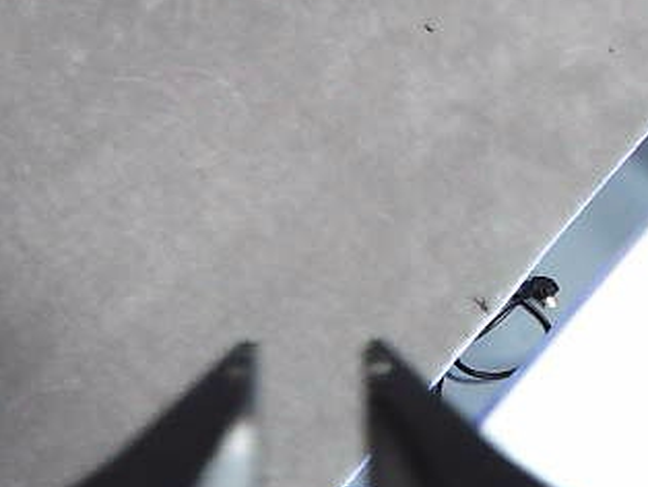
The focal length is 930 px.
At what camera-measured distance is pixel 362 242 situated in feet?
1.44

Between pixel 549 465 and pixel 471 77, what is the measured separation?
20.7 cm

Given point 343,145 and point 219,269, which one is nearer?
point 219,269

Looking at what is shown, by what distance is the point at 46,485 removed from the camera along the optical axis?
349 mm

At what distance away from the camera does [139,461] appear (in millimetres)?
96

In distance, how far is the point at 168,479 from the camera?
0.301ft

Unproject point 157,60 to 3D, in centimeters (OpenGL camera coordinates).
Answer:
(-7.9, 8.7, -43.8)

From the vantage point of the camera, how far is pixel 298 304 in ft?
1.36

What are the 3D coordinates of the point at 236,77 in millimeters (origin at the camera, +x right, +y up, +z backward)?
(-43, 81, -451)

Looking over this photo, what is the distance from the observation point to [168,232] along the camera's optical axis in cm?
40.5

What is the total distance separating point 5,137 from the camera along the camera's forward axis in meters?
0.39

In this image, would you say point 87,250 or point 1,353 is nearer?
point 1,353

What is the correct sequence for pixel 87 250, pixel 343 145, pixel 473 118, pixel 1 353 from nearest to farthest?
pixel 1 353 < pixel 87 250 < pixel 343 145 < pixel 473 118

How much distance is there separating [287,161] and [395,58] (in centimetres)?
9.6

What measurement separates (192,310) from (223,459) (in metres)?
0.30

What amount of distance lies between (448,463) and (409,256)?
0.35m

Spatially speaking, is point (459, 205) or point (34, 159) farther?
point (459, 205)

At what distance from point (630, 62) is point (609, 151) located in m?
0.07

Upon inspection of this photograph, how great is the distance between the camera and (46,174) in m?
0.39

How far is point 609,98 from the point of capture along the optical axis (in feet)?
1.78

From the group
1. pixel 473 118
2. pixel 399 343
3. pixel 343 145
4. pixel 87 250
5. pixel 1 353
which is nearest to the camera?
pixel 1 353

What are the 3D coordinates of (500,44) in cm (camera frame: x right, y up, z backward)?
(10.0, 11.3, -52.7)

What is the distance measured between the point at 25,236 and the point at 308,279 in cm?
12.3
